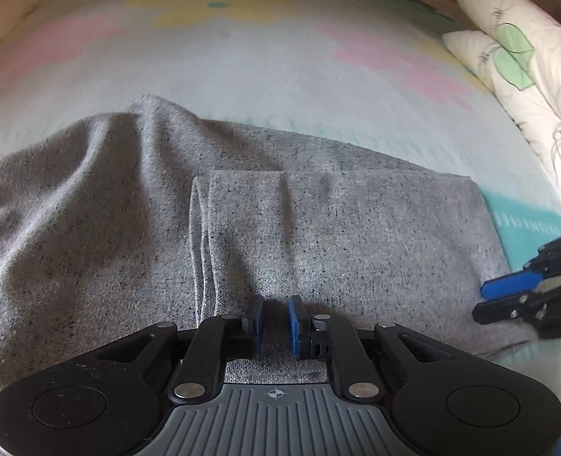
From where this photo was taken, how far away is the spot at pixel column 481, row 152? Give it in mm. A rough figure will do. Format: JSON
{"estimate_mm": 335}
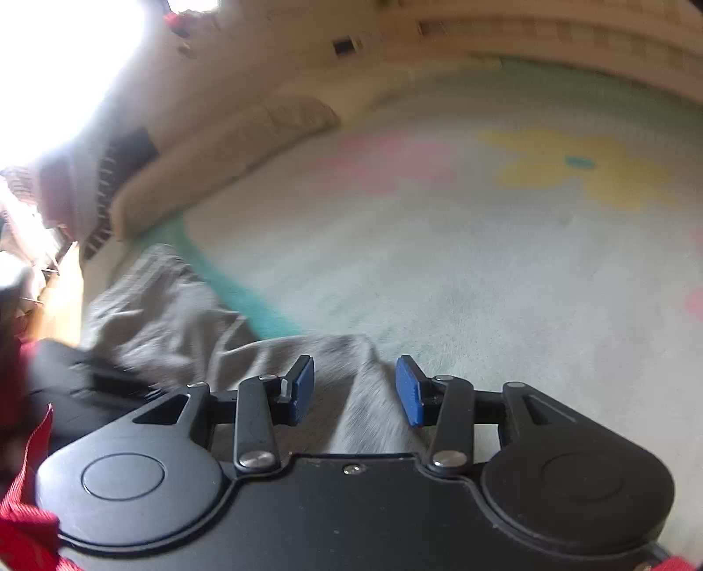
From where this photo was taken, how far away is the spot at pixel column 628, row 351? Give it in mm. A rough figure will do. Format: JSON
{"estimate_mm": 175}
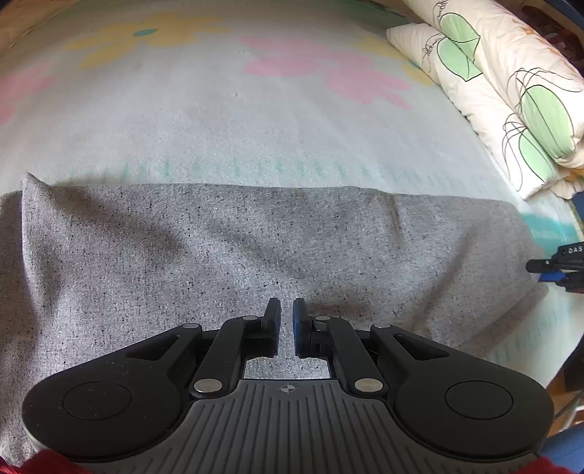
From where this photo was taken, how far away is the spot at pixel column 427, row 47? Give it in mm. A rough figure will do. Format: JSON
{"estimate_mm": 433}
